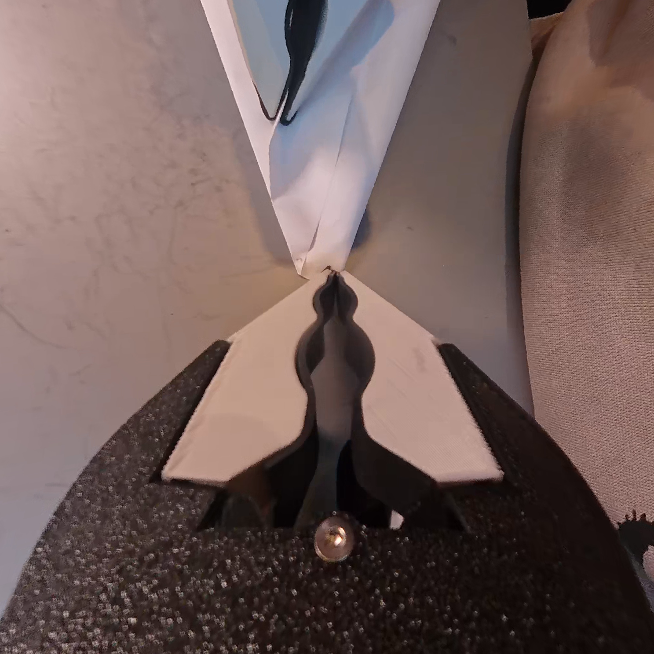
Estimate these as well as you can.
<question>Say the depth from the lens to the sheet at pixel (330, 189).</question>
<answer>~6.1 inches</answer>
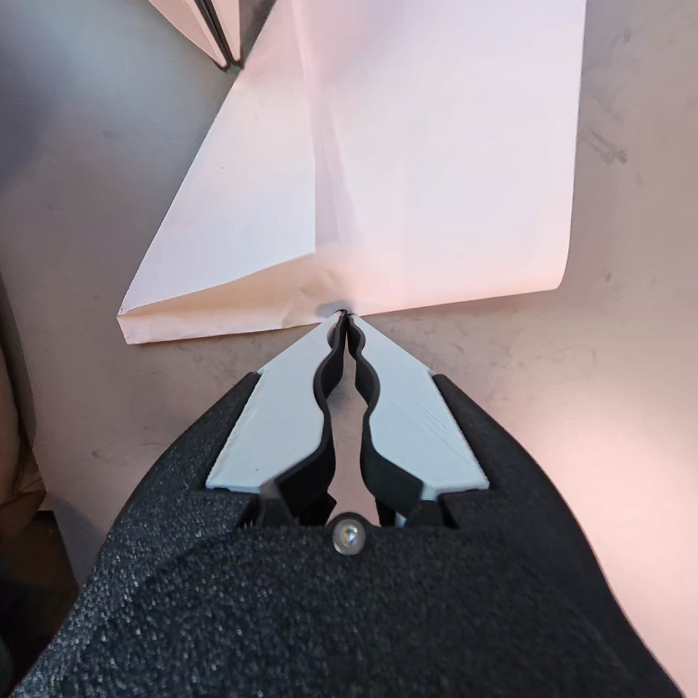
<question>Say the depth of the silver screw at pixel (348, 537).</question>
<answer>~2.1 inches</answer>
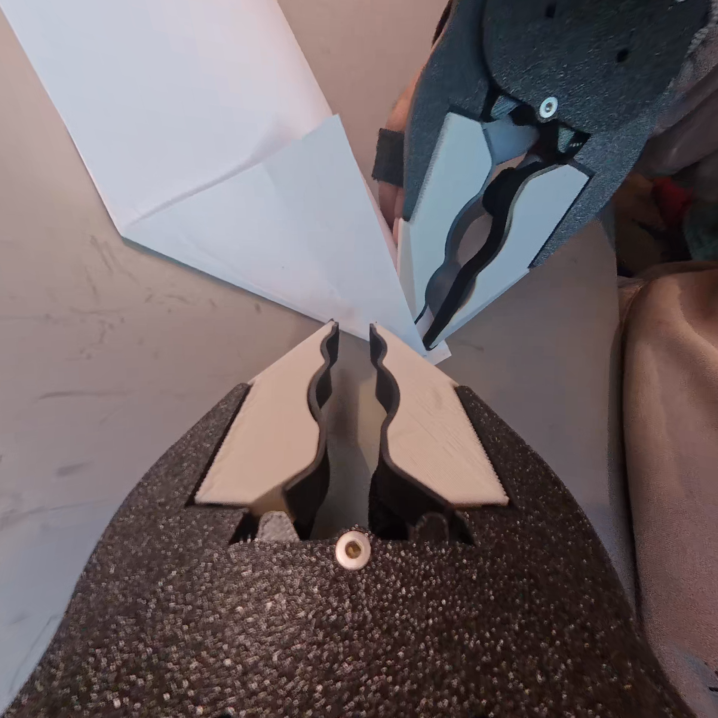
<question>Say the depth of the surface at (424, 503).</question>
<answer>~2.7 inches</answer>
